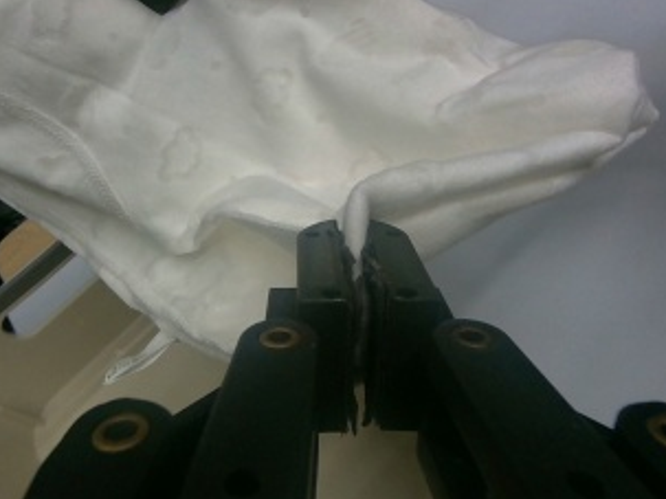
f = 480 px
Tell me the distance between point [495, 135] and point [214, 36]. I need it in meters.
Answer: 0.099m.
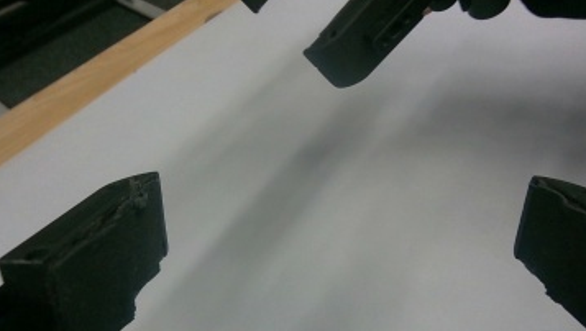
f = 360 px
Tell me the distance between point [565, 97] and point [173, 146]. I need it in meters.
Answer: 0.371m.
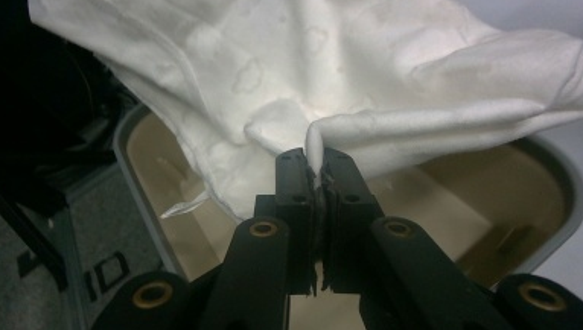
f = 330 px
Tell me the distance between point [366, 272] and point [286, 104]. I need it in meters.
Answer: 0.101m.
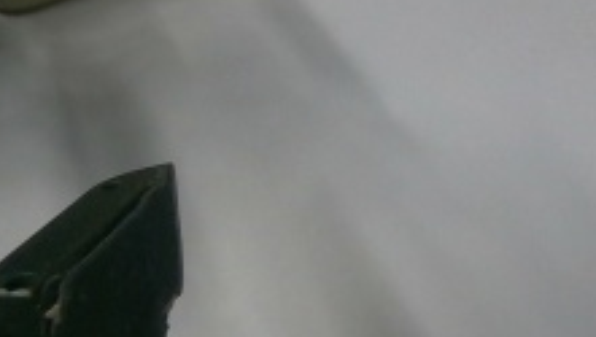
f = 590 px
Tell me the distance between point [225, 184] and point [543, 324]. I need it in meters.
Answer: 0.128m.
